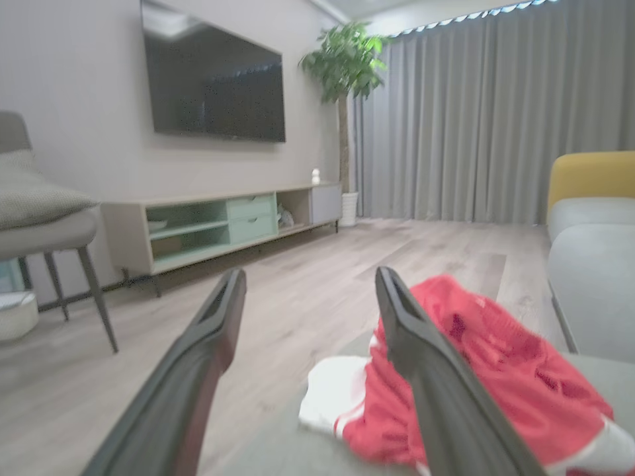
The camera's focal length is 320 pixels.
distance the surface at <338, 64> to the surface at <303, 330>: 2.78 m.
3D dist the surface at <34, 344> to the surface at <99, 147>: 1.03 m.
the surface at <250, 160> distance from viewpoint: 2.65 m.
